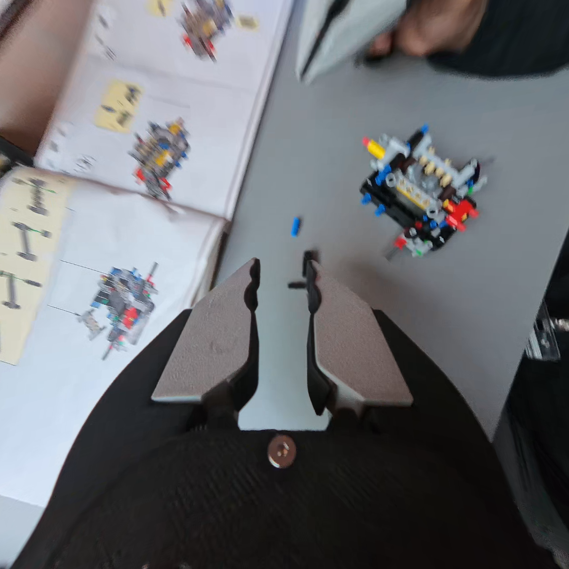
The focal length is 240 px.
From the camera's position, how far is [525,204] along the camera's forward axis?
0.727ft

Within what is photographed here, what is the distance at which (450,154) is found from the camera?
228mm

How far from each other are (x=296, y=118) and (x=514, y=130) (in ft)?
0.689

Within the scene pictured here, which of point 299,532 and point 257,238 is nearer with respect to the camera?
point 299,532

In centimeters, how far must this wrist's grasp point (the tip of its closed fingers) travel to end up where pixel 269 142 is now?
14.6

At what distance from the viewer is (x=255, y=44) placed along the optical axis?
24.0 cm

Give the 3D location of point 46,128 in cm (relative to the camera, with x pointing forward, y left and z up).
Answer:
(23.3, 23.1, 15.2)

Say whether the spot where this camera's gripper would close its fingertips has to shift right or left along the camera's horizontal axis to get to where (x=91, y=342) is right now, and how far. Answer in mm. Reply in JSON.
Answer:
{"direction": "left", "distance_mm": 165}

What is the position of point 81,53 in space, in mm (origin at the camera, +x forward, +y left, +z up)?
(239, 203, 231)

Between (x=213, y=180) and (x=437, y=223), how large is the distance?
0.651ft

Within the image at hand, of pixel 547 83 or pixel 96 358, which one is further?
pixel 547 83

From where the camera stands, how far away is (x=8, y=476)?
193mm

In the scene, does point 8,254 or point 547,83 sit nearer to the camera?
point 8,254

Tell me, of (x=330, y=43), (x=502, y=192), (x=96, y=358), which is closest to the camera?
(x=330, y=43)

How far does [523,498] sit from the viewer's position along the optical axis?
0.915 feet

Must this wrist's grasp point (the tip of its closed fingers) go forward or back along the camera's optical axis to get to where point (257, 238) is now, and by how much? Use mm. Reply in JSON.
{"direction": "forward", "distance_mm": 68}

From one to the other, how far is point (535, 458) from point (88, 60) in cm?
63.6

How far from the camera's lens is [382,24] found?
13.9 cm

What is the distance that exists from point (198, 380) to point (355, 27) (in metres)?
0.200

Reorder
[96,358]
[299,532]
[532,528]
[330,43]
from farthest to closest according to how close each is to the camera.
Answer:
[532,528] > [96,358] > [330,43] > [299,532]

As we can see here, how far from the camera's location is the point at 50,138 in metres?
0.227

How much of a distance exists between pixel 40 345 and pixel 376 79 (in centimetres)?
39.8

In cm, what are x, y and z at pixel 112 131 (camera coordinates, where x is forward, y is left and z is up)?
(22.8, 16.5, 14.6)

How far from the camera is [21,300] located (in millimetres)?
208

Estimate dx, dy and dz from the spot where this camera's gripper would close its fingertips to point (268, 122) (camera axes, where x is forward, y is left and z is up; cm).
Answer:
(8.2, 1.6, 14.4)

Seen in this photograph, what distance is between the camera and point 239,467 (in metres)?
0.047

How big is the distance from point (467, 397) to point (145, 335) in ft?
0.907
